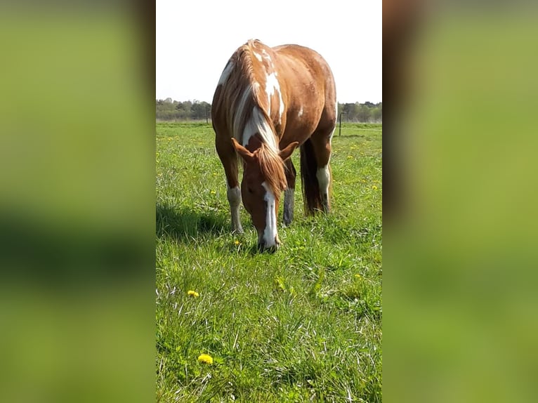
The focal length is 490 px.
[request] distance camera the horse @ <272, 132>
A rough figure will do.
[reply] 3.4 metres, roughly.
